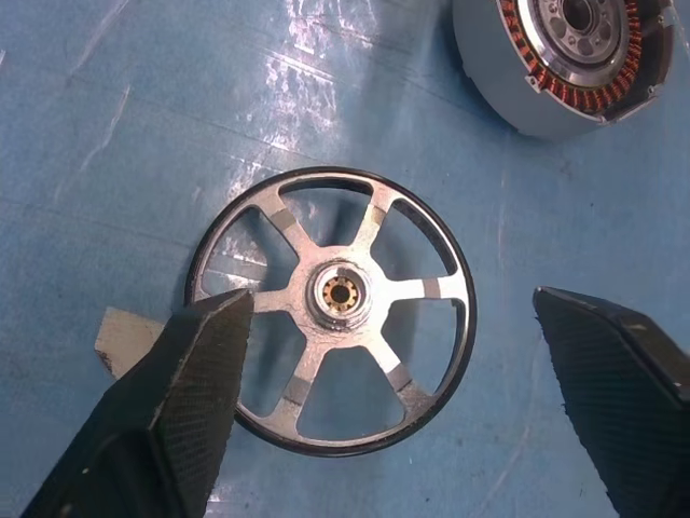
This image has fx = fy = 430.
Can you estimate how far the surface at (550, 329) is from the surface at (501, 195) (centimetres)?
9.6
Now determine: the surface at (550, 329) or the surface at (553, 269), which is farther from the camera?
surface at (553, 269)
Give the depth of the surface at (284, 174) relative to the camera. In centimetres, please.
12.9
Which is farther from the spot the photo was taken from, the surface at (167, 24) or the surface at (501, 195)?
surface at (501, 195)
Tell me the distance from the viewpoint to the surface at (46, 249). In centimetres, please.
12.0
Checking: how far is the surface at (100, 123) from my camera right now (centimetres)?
12.7
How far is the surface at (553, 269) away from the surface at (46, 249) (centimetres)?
19.0
